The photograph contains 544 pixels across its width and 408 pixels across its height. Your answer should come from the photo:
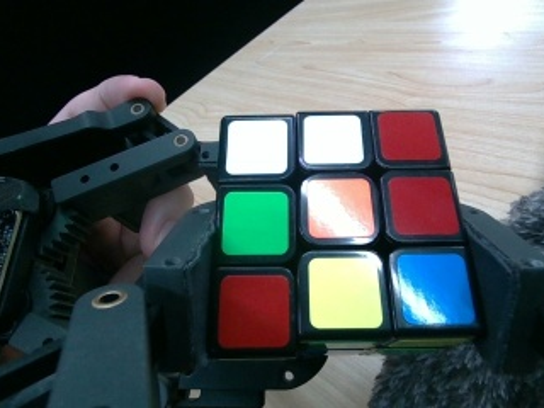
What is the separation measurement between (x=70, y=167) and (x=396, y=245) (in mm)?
116

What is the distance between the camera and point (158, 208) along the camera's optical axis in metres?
0.14

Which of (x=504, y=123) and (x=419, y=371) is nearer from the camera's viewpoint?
(x=419, y=371)

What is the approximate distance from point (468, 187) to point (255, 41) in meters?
0.43

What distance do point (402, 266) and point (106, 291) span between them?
0.06 meters

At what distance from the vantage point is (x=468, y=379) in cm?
12.3

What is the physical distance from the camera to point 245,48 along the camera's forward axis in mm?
555

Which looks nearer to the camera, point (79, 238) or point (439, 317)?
point (439, 317)

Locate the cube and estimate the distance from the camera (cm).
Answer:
(339, 221), 8.4 cm

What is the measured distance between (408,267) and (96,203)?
0.10m

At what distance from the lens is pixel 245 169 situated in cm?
9.2

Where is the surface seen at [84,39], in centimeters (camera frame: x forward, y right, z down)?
(85.2, -41.5, -36.5)

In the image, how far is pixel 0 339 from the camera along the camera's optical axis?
0.11 metres

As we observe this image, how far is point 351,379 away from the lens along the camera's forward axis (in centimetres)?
17.8

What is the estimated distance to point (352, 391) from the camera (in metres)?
0.17

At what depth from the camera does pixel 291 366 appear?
9.4 cm

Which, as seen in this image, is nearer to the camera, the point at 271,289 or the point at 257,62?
the point at 271,289

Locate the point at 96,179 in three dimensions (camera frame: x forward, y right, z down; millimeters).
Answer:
(125, -57, -8)
